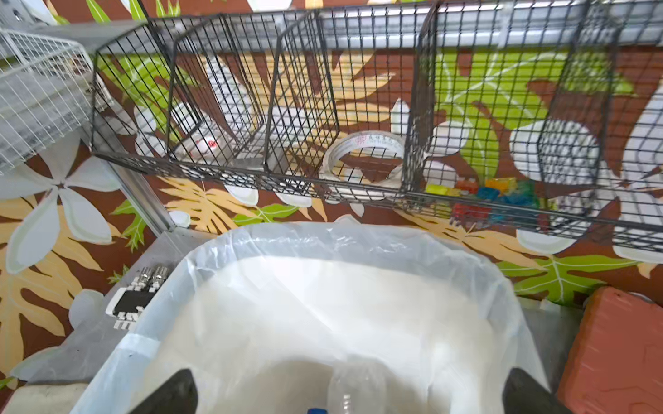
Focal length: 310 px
Quick one: depth of the spot at (84, 399)?
A: 9.7 centimeters
B: 17.9 centimeters
B: 17.9 centimeters
Which is more close to camera, the spot at (504, 317) or the spot at (427, 252)?
A: the spot at (427, 252)
B: the spot at (504, 317)
B: the spot at (504, 317)
Is the spot at (462, 300) further away from the camera than the spot at (333, 10)?
A: Yes
B: No
B: No
